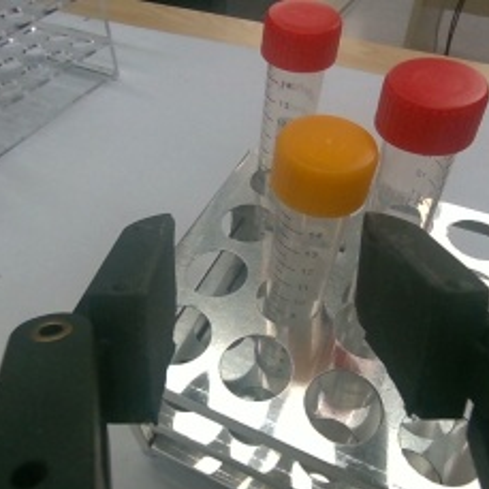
Q1. To tow the red cap at [434, 97] closer to the centre of the photo, which side of it should the rope be tied to, right or left? Format: JSON
A1. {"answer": "left"}

Q2. Poking the orange-capped tube at [327, 154] so it drifts toward the red cap at [434, 97]: left or right side, as the camera sees it? Format: JSON
A2. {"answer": "left"}

Q3. After exchanging the two side halves of this picture, would the left half contain the orange-capped tube at [327, 154]? Format: JSON
A3. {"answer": "yes"}

